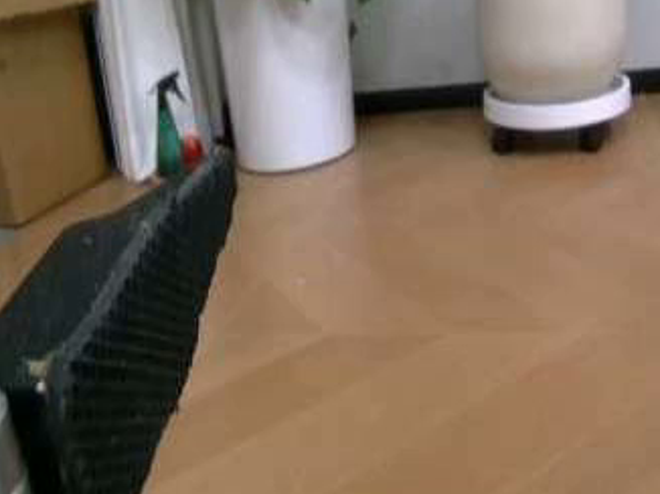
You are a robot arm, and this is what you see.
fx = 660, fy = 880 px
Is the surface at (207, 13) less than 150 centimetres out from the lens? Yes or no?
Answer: No
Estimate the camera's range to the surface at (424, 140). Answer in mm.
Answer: Its depth is about 1896 millimetres.
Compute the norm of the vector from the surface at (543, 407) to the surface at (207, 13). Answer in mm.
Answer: Looks like 1653 millimetres.
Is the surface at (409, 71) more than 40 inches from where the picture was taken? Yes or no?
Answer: Yes
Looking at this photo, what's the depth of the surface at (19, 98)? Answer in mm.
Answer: I'd estimate 1804 millimetres.
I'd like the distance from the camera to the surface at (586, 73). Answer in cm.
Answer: Roughly 150.1 centimetres.
